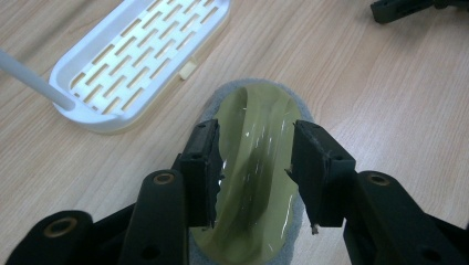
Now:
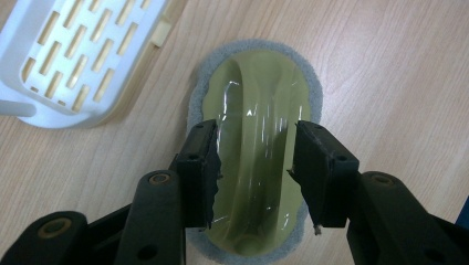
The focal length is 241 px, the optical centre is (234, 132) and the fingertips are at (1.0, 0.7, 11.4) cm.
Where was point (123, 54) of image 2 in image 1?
[154, 79]
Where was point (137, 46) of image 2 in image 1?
[167, 75]
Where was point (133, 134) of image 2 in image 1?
[146, 145]
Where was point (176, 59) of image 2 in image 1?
[195, 90]
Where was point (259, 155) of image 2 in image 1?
[250, 169]
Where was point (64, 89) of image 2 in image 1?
[101, 98]
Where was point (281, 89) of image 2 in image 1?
[276, 110]
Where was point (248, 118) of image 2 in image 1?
[245, 138]
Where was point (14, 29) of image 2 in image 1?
[80, 49]
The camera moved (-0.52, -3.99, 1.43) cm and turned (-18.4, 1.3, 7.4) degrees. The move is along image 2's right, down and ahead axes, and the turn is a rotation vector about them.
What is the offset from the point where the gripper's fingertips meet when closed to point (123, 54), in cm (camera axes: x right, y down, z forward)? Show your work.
In image 1: (154, 79)
Lens distortion: small
With the camera's turn undone = (154, 79) rotated by (18.4, -1.3, -7.4) degrees = (125, 1)
Parallax in y = 1 − 54 = -53 px
Pixels from centre = 1 − 132 = -131 px
Depth = (focal length × move down − pixels from centre × move ahead) ÷ parallax = (241 × (-3.99) − (-131) × 1.43) ÷ (-53) = (-961.59 − (-187.33)) ÷ (-53) = -774.26 ÷ (-53) = 14.6 cm
Right of the camera = (x − centre x) × depth ÷ focal length = (123 − 234) × 14.6 ÷ 241 = -6.7 cm
Down from the camera = (y − centre y) × depth ÷ focal length = (54 − 132) × 14.6 ÷ 241 = -4.7 cm
From the fingertips = (right, down, depth) − fingertips = (-6.7, -4.7, 14.6) − (1.0, 0.7, 11.4) = (-7.7, -5.4, 3.2) cm
Would closing now pinch that exact spot? no
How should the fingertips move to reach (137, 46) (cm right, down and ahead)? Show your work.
In image 1: (167, 75)
Lens distortion: small
With the camera's turn undone = (167, 75) rotated by (18.4, -1.3, -7.4) degrees = (138, -6)
Parallax in y = -6 − 46 = -52 px
Pixels from centre = -6 − 132 = -138 px
Depth = (focal length × move down − pixels from centre × move ahead) ÷ parallax = (241 × (-3.99) − (-138) × 1.43) ÷ (-52) = (-961.59 − (-197.34)) ÷ (-52) = -764.25 ÷ (-52) = 14.7 cm
Right of the camera = (x − centre x) × depth ÷ focal length = (137 − 234) × 14.7 ÷ 241 = -5.9 cm
Down from the camera = (y − centre y) × depth ÷ focal length = (46 − 132) × 14.7 ÷ 241 = -5.2 cm
From the fingertips = (right, down, depth) − fingertips = (-5.9, -5.2, 14.7) − (1.0, 0.7, 11.4) = (-6.9, -5.9, 3.3) cm
Would closing now pinch that exact spot? no
